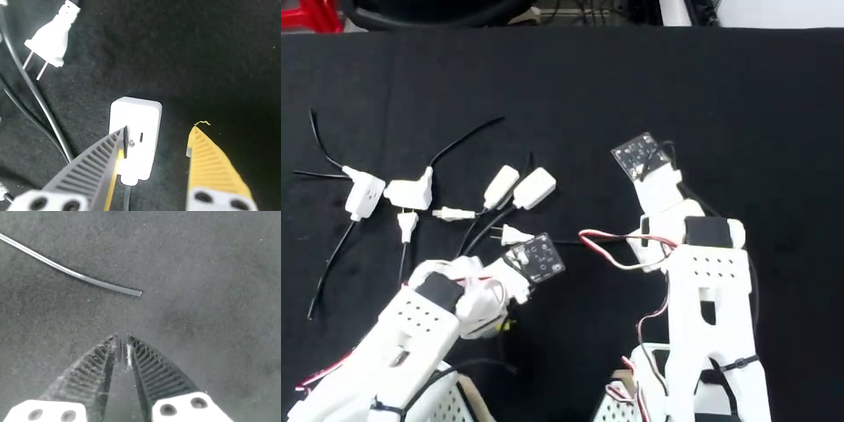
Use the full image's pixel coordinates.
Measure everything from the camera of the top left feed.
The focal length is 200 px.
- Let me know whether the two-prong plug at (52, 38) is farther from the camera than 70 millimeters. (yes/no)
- yes
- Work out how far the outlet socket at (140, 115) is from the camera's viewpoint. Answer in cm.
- approximately 12.7 centimeters
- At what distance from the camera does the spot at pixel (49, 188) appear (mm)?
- approximately 80 millimeters
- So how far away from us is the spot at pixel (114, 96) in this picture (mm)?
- approximately 142 millimeters
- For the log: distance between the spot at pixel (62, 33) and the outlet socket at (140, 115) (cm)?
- approximately 7.5 centimeters
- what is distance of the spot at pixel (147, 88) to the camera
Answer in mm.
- approximately 137 millimeters
